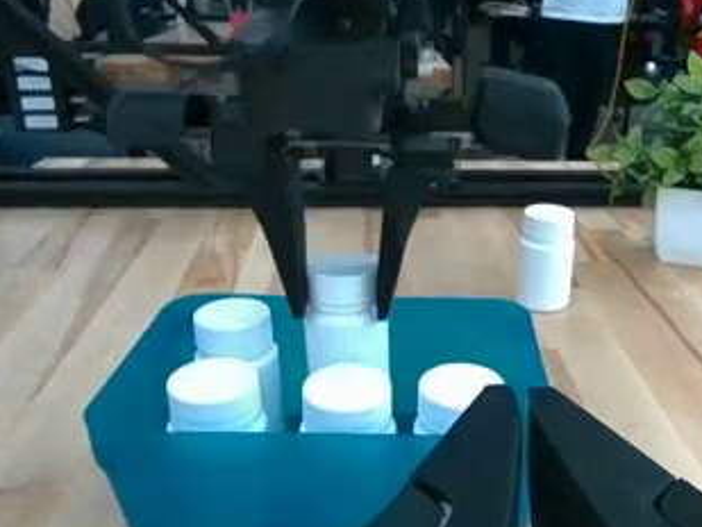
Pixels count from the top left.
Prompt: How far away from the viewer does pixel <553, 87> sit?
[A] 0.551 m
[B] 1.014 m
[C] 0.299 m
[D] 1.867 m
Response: C

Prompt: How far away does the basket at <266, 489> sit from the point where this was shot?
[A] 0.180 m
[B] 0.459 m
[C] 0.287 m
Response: C

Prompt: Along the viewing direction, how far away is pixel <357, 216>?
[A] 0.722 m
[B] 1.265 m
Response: A

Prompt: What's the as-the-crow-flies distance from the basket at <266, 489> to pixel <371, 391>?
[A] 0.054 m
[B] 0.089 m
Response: A

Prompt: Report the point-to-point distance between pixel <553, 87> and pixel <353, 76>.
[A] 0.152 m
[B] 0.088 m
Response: B

